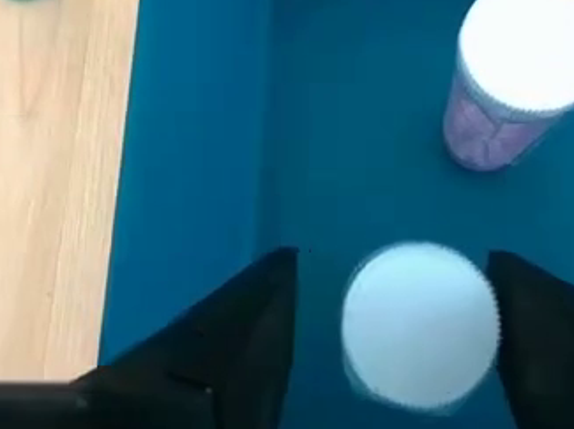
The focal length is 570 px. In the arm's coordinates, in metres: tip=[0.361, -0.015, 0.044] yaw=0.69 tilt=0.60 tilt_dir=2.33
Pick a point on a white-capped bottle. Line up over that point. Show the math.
White-capped bottle: at (421, 325)
Going straight down, the gripper lands at: (395, 280)
Error right in the image ≈ 0.003 m
Error up in the image ≈ -0.009 m
Image right, in the arm's axes = (cos(yaw), sin(yaw)) = (cos(0.69), sin(0.69)) = (0.771, 0.637)
Image up, in the arm's axes = (-sin(yaw), cos(yaw)) = (-0.637, 0.771)
Move = error right × image right + error up × image up = 0.003 × (0.771, 0.637) + (-0.009) × (-0.637, 0.771) = (0.008, -0.005) m
Goal = tip + move = (0.361, -0.015) + (0.008, -0.005) = (0.369, -0.020) m
Length of the move = √(0.008² + (-0.005)²) = 0.009 m
Lined up already (within 0.02 m)? 0.009 < 0.02, so yes
